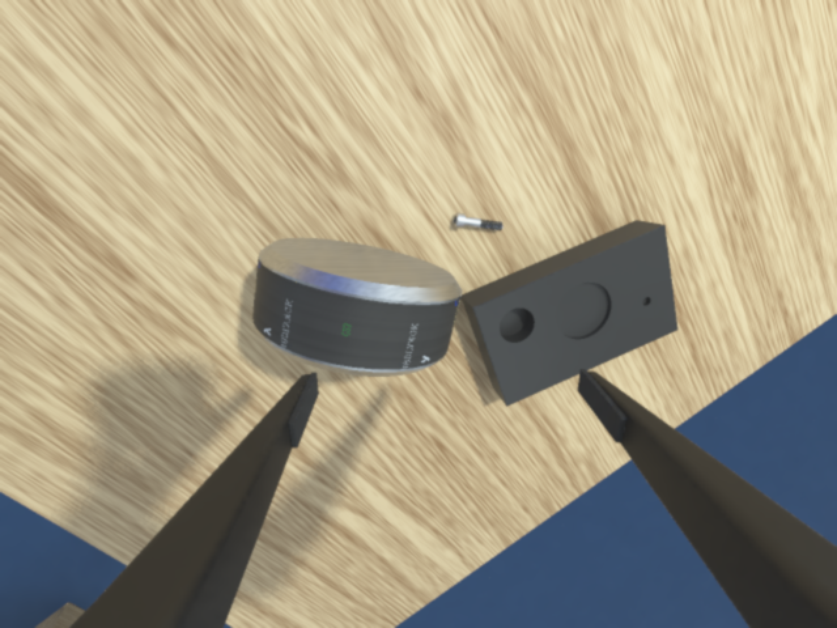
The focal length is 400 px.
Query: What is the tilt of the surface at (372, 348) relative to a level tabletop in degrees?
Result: about 2°
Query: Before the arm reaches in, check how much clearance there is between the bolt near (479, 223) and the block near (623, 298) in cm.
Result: about 2.7 cm
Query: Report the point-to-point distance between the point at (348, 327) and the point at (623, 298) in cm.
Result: about 16.6 cm
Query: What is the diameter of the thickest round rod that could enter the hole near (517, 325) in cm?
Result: about 2.0 cm
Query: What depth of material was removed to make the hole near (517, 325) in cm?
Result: about 1.0 cm
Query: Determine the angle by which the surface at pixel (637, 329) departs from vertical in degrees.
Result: about 90°
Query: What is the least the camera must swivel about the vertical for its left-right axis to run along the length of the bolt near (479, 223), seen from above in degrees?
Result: about 9°
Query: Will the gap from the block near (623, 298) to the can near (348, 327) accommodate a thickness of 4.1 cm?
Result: no
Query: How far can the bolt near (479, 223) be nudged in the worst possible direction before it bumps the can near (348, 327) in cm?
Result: about 2.8 cm
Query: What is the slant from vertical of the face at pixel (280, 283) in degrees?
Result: about 43°
